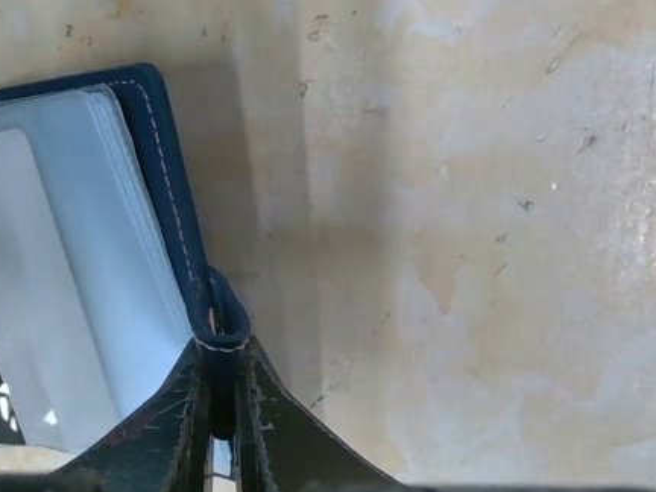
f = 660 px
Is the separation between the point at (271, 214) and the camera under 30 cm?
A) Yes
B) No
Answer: A) Yes
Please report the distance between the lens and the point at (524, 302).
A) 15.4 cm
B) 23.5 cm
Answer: A) 15.4 cm
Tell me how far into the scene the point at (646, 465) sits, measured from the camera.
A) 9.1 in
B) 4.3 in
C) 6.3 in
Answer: C) 6.3 in
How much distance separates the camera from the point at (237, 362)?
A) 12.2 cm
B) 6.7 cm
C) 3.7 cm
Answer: A) 12.2 cm
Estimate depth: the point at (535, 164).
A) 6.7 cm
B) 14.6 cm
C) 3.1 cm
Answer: B) 14.6 cm
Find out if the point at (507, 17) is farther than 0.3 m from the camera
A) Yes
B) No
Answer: B) No
